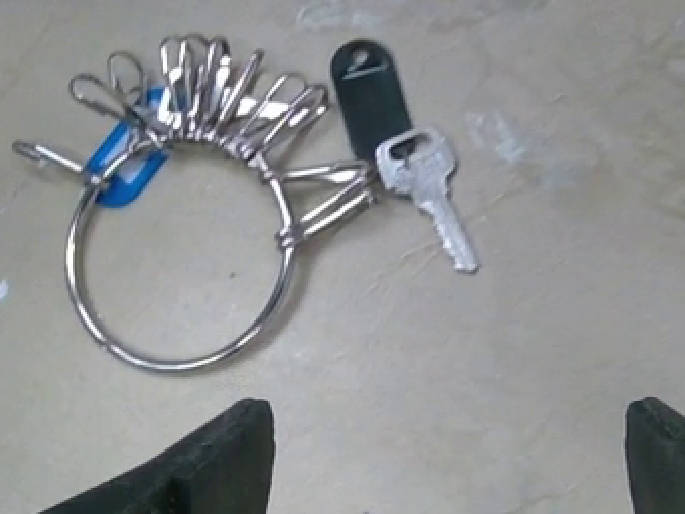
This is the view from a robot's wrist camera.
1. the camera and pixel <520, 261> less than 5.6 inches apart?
Nope.
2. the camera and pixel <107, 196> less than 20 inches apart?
Yep.
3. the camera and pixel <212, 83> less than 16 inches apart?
Yep.
